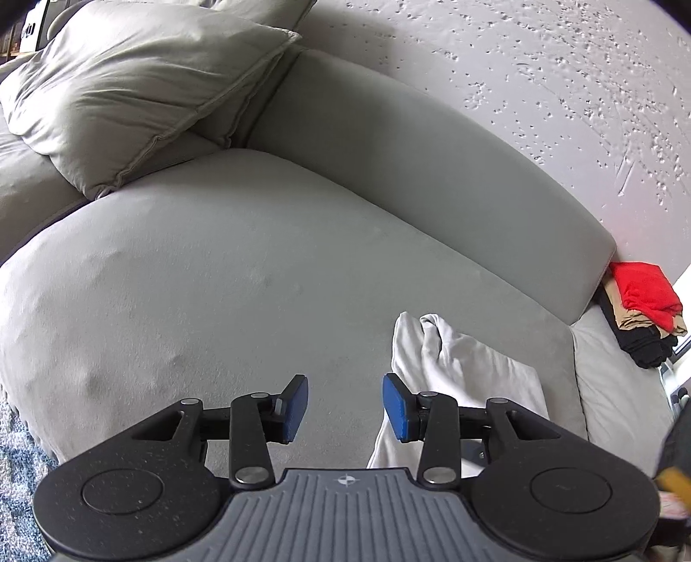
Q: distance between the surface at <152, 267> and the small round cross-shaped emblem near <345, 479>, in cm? They're about 28.3 cm apart.
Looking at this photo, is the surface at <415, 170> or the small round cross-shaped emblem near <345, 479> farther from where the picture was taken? The surface at <415, 170> lies farther out.
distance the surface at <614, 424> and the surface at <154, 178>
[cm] 83.1 cm
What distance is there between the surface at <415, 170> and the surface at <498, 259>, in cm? Roughly 24.3 cm in a straight line.
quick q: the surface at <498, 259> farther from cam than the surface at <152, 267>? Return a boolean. true
